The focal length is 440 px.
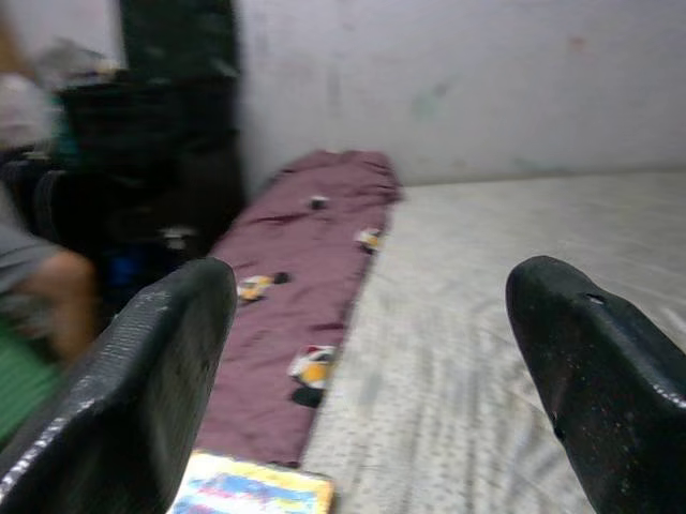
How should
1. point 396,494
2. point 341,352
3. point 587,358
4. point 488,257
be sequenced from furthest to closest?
point 488,257 > point 341,352 > point 396,494 > point 587,358

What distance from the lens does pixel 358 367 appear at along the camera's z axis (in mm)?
665

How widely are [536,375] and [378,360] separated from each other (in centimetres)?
60.0

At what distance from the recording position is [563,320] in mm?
78

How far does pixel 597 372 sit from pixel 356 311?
2.441 feet

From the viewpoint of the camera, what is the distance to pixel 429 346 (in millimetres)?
687

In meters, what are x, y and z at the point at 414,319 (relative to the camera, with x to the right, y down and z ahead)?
(0.116, 0.112, 0.759)

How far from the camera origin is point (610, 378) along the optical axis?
6.6 centimetres

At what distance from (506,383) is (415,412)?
5.27 inches

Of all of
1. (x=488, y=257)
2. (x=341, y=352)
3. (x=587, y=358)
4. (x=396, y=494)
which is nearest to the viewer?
(x=587, y=358)

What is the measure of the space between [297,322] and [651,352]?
722 mm

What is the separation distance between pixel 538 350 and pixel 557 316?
1.2 cm

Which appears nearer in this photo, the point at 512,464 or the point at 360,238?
the point at 512,464

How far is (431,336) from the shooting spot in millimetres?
708

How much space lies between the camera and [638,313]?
0.070 m

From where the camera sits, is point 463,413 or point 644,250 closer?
point 463,413

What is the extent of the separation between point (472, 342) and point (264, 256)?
53.8 centimetres

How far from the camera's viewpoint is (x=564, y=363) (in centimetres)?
7.9

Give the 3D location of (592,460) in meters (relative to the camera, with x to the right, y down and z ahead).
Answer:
(0.040, 0.034, 0.071)

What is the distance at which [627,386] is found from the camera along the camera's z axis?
62mm

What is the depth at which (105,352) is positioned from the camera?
61 millimetres

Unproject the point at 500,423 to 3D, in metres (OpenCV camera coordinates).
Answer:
(0.188, 0.208, 0.537)

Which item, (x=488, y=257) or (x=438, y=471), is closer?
(x=438, y=471)
